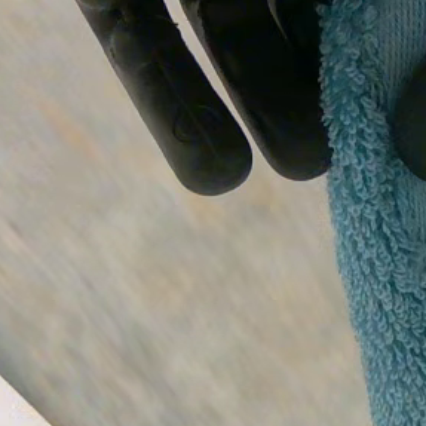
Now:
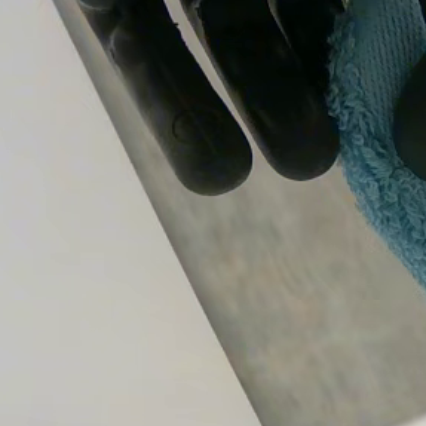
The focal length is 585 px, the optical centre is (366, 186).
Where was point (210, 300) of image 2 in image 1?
out of view
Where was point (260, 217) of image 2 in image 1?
[193, 404]
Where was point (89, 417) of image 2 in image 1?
out of view
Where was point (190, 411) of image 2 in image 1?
out of view
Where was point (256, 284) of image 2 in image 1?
out of view
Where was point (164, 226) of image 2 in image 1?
out of view
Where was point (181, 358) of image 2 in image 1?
out of view
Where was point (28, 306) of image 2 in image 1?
out of view
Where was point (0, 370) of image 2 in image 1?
out of view
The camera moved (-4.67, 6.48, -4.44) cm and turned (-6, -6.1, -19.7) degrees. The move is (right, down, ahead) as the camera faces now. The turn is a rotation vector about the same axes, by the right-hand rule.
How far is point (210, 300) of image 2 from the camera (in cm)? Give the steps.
Same point in image 1: out of view, so can't triangulate
Estimated depth ≈ 69.8 cm
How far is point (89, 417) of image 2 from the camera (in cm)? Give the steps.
Same point in image 1: out of view, so can't triangulate
Estimated depth ≈ 41.9 cm
